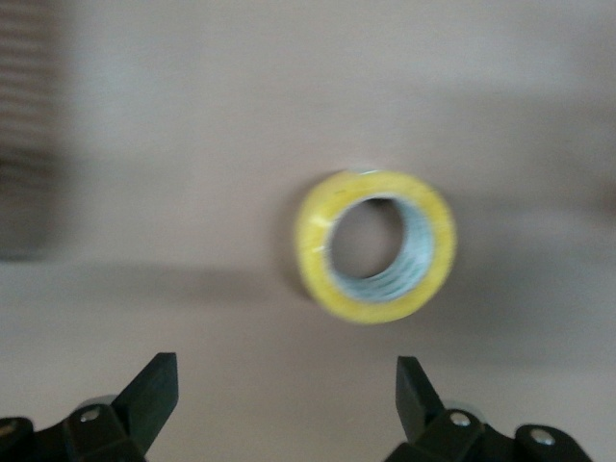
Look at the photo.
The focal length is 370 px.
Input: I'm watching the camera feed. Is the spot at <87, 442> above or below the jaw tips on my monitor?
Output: Below.
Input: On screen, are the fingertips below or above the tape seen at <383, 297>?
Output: Below.
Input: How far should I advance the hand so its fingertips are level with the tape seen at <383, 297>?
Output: 11 cm.
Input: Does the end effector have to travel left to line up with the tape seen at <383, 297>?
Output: No.
